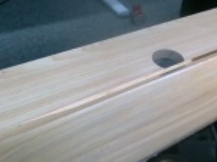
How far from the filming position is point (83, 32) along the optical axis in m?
1.711

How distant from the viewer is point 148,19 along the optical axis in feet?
6.127

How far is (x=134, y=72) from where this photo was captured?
44.4 centimetres

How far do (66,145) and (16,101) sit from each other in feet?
1.151

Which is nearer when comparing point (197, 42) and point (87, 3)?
point (197, 42)

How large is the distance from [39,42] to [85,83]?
1.248m

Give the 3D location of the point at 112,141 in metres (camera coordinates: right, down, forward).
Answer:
(0.001, 0.012, 0.063)

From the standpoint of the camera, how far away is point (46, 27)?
67.62 inches

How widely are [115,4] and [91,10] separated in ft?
0.493

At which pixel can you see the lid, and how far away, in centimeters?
[194, 92], 7.0 centimeters

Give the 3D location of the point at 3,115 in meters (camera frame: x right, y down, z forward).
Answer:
(-0.114, 0.039, 0.379)

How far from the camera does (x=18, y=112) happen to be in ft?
1.253

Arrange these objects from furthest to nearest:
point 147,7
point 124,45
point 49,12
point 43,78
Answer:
1. point 147,7
2. point 49,12
3. point 124,45
4. point 43,78

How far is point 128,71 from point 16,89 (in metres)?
0.144

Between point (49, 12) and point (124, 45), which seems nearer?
point (124, 45)

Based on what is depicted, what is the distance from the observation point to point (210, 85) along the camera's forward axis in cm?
7.2

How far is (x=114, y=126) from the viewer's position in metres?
0.063

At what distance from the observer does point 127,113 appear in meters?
0.064
